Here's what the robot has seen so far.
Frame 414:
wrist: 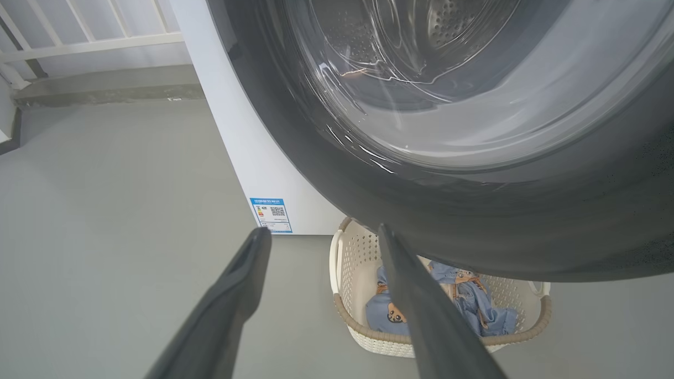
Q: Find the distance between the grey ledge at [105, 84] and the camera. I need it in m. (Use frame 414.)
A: about 1.020 m
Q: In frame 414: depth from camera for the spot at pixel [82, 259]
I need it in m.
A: about 0.569 m
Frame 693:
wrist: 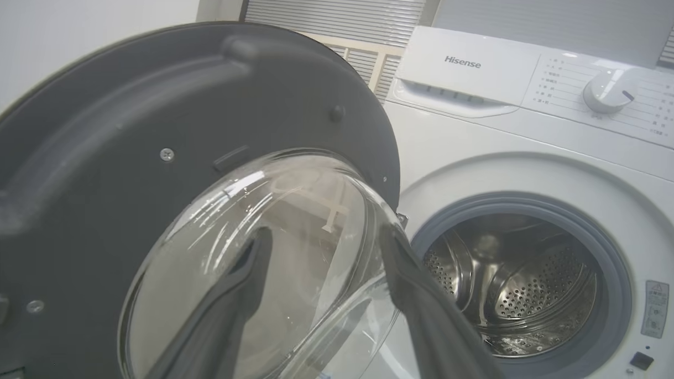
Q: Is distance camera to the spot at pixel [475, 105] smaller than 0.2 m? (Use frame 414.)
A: no
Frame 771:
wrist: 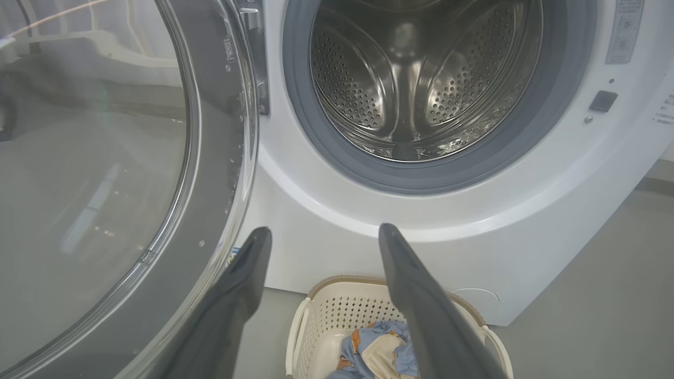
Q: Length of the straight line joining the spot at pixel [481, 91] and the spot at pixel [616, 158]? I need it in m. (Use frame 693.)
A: about 0.194 m
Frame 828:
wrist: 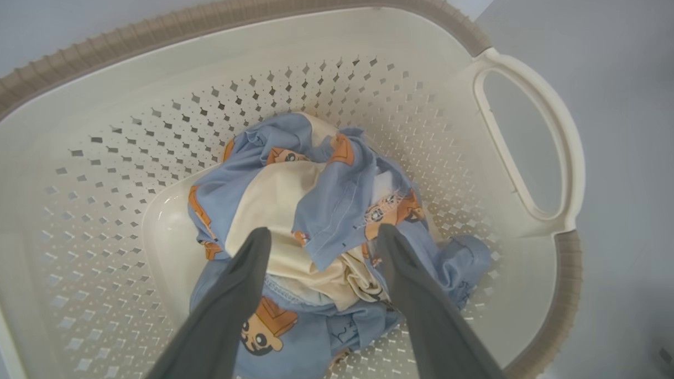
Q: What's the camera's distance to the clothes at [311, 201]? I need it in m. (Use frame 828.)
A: about 0.145 m
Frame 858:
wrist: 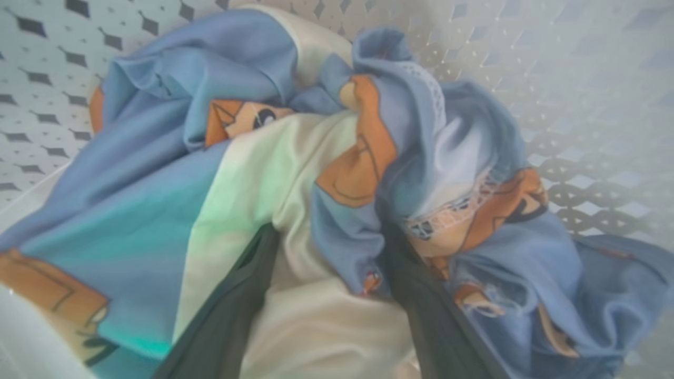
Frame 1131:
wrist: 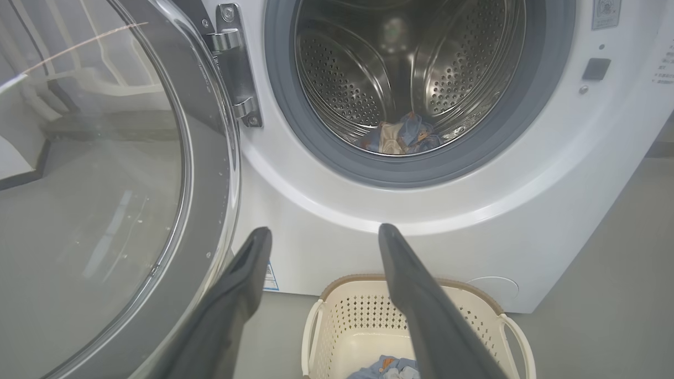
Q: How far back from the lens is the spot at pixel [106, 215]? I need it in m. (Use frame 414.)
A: about 0.660 m
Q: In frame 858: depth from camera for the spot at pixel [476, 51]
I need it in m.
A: about 0.162 m
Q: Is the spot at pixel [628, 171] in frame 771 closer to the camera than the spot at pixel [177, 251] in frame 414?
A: yes
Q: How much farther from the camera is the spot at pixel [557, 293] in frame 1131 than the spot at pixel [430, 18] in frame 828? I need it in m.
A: 0.400 m
